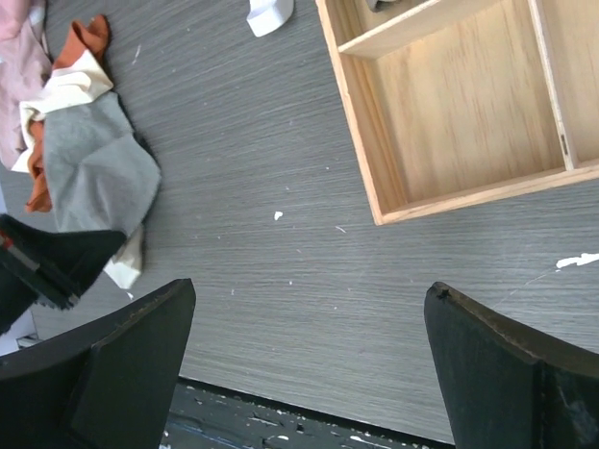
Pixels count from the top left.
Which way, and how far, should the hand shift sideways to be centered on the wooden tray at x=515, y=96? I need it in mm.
126 mm to the right.

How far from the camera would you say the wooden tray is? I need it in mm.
~251 mm.

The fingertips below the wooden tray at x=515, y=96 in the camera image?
Yes.

